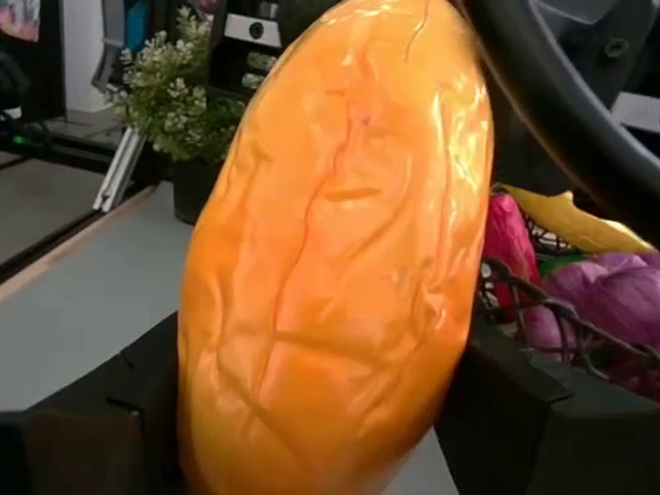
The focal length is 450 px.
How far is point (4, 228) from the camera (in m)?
2.124
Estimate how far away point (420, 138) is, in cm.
7.1
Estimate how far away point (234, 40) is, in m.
0.185
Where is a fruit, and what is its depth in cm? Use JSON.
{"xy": [330, 255], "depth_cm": 6.8}
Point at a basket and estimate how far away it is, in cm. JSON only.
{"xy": [612, 351], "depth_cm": 23.8}
